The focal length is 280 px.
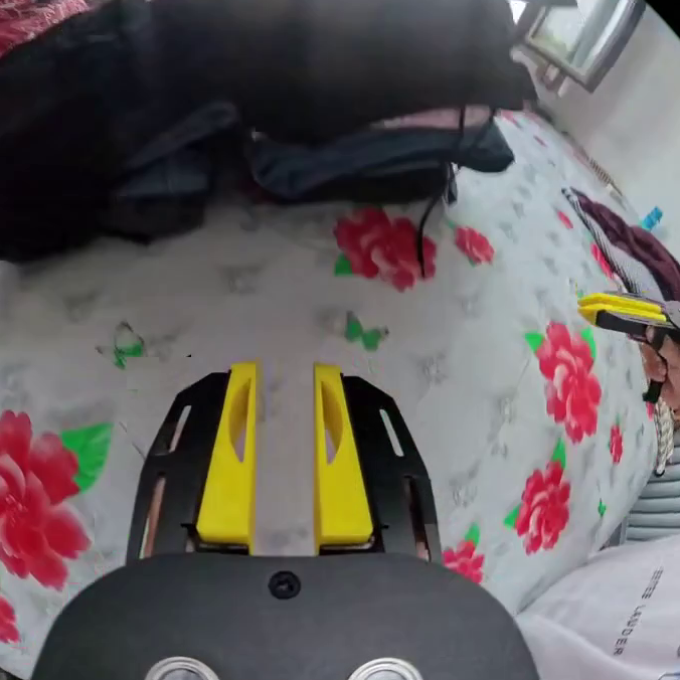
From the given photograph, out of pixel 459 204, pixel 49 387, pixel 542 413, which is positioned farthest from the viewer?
pixel 459 204

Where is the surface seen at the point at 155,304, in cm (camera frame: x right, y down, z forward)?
(-19.2, -4.2, 25.6)

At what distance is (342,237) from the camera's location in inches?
13.84

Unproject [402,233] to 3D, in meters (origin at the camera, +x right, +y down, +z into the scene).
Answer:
(0.091, -0.148, 0.384)

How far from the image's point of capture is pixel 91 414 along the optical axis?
19.6 cm

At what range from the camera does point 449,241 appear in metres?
0.41

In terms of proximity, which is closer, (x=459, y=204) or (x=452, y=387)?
(x=452, y=387)

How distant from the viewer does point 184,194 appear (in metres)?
0.26

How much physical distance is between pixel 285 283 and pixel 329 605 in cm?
29.6

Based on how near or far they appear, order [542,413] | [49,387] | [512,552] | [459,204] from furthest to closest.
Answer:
[459,204], [542,413], [512,552], [49,387]

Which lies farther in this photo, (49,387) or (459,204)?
(459,204)

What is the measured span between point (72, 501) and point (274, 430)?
220 millimetres

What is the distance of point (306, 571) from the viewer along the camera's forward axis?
4.4 centimetres

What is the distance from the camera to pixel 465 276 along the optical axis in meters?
0.39

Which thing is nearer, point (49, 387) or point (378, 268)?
point (49, 387)

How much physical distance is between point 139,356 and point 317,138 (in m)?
0.28

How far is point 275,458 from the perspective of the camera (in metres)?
0.24

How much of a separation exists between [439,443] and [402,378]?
81mm

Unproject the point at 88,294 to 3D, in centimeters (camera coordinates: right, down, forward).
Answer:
(-28.1, -6.0, 23.6)

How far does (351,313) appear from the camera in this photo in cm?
31.3

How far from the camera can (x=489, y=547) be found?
264 millimetres

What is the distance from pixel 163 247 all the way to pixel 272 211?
0.14 m

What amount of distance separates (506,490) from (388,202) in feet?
1.38
